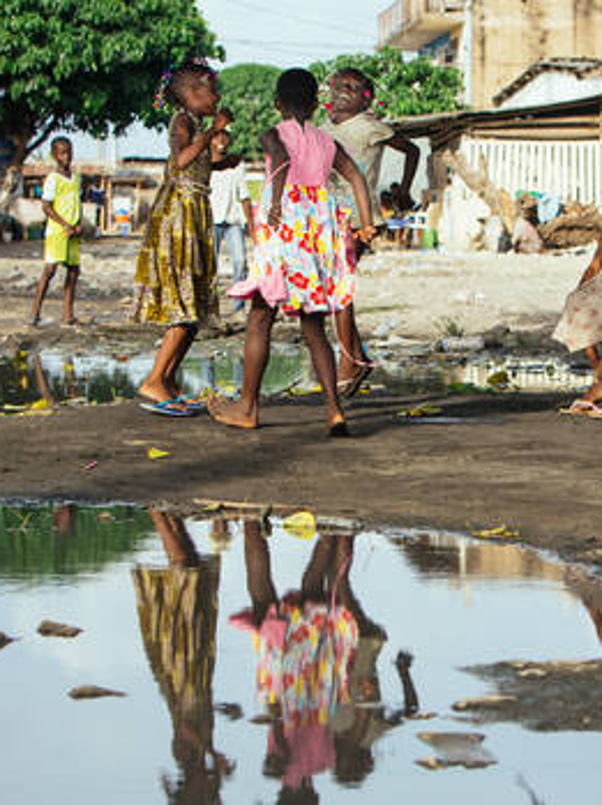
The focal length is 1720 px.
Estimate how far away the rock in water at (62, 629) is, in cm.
414.8
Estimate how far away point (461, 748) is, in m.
3.242
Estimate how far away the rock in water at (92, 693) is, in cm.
362.1
